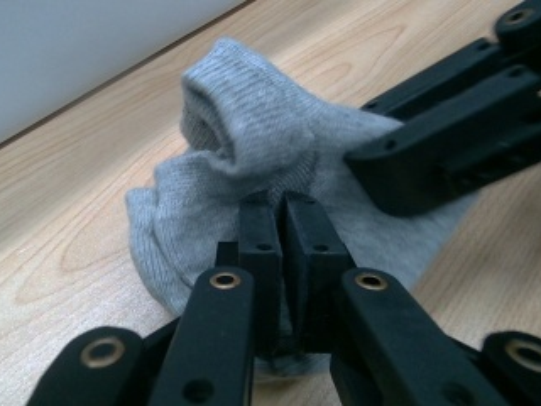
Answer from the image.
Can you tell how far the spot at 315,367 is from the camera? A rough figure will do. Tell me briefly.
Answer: I'd estimate 9 centimetres.
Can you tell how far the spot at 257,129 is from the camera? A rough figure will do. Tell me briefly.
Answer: I'd estimate 8 centimetres.
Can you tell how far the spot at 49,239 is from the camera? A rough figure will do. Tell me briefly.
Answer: I'd estimate 12 centimetres.
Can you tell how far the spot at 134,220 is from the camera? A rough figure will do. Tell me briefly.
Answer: I'd estimate 10 centimetres.
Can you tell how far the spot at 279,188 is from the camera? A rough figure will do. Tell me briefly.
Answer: I'd estimate 10 centimetres.
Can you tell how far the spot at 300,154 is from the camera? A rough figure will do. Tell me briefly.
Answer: I'd estimate 9 centimetres.
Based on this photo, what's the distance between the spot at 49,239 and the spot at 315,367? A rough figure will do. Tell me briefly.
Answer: About 9 centimetres, straight-line.
